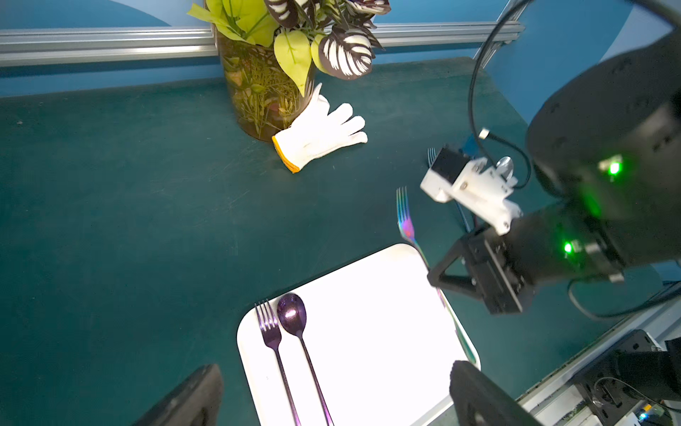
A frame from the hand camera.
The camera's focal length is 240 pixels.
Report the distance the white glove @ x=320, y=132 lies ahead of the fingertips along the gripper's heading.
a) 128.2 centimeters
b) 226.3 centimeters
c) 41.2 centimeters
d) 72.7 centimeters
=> c
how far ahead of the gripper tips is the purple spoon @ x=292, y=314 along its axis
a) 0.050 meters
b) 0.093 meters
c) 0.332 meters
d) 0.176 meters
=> d
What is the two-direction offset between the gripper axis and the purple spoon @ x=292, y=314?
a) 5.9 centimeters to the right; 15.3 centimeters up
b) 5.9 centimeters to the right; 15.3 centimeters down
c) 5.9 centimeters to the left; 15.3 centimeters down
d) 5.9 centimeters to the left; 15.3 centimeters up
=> c
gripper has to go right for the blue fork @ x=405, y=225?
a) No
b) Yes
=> b
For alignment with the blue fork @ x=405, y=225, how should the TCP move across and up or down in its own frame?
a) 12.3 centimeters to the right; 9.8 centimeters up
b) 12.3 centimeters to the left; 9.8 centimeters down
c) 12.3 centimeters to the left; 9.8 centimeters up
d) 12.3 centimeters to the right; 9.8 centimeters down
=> d
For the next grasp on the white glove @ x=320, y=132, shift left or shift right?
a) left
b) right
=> a
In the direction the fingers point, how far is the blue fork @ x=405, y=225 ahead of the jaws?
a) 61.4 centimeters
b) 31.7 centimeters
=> b
